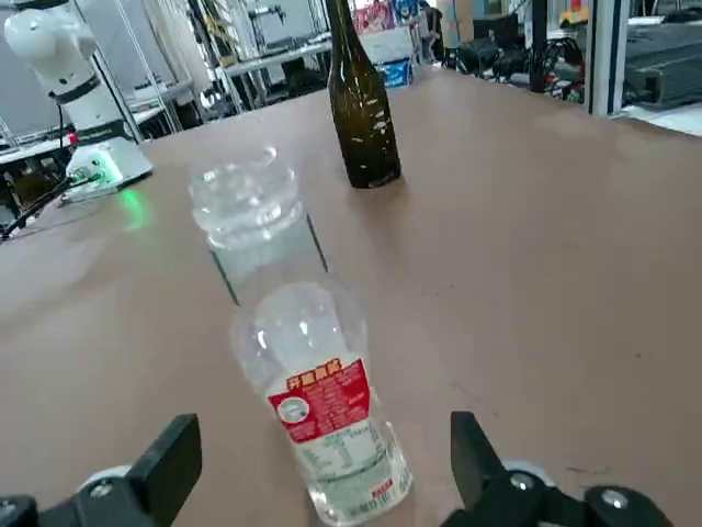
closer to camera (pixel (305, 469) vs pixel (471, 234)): Pixel (305, 469)
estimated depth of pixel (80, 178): 40.3in
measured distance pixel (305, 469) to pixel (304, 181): 24.4in
